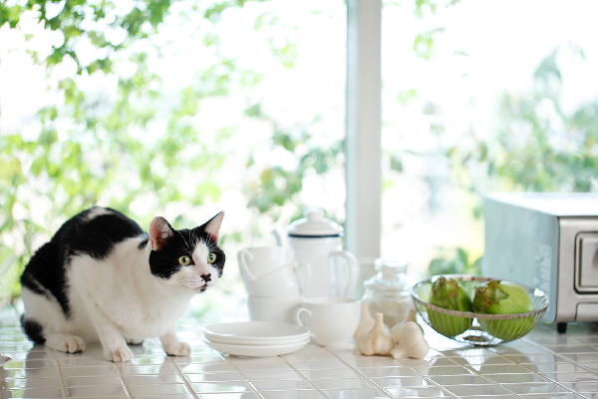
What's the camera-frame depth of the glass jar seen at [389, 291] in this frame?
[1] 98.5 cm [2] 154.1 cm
[2] 154.1 cm
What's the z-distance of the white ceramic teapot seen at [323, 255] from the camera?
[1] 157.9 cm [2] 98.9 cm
[1] 157.9 cm
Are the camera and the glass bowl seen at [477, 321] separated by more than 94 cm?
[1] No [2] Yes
[2] Yes
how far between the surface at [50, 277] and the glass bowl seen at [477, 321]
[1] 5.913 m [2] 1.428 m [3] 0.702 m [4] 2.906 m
[3] 0.702 m
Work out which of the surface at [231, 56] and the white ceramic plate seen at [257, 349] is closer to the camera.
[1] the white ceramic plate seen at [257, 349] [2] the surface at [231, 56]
[1] the white ceramic plate seen at [257, 349]
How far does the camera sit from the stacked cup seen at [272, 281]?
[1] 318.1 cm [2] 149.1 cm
[2] 149.1 cm
